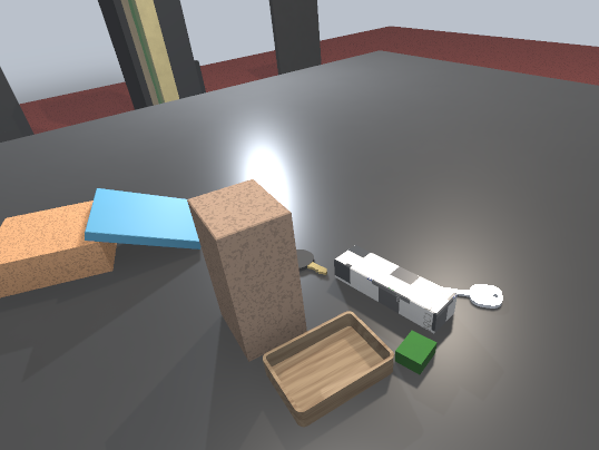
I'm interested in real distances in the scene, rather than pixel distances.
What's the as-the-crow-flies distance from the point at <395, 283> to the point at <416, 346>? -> roughly 5.6cm
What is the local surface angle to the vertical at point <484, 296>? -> roughly 90 deg
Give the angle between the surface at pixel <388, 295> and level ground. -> roughly 89 deg
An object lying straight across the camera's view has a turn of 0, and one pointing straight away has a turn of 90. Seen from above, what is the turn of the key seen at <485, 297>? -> roughly 20 deg
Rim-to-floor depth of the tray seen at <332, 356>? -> roughly 1.4cm
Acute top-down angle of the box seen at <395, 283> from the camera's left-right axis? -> roughly 47 deg
